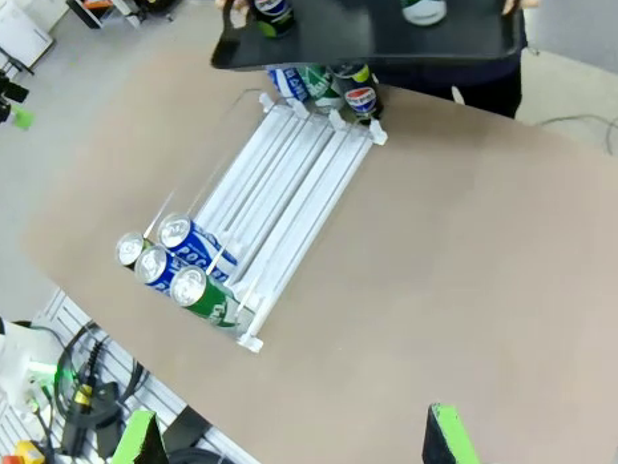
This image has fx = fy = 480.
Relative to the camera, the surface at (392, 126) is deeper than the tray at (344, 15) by 108 millimeters.
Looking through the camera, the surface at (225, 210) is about 775 millimeters away.
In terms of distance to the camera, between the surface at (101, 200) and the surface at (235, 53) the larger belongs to the surface at (101, 200).
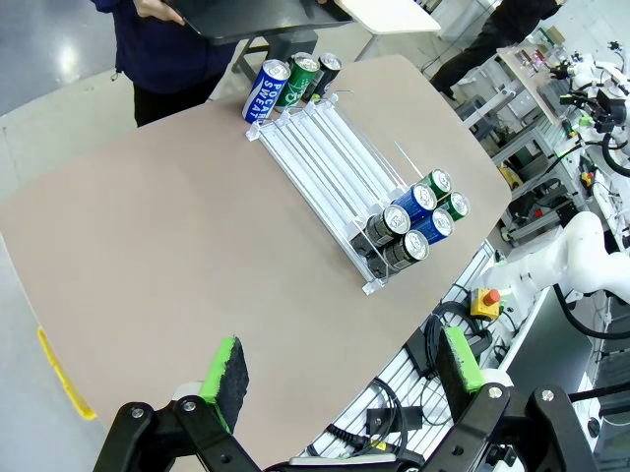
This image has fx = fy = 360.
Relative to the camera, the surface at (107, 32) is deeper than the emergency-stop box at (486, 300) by 747 millimeters.
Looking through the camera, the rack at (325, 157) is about 709 millimeters away.
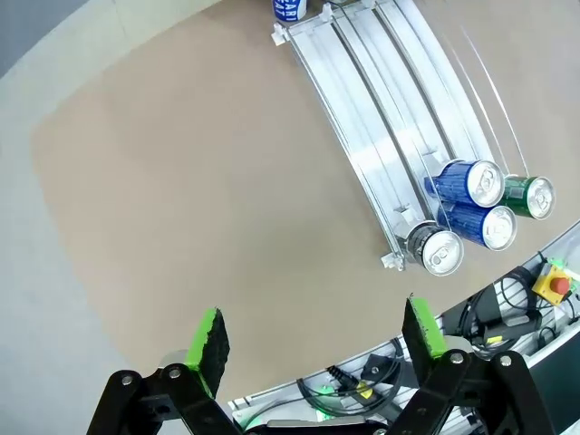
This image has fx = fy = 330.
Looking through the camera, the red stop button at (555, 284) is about 536 millimeters away.
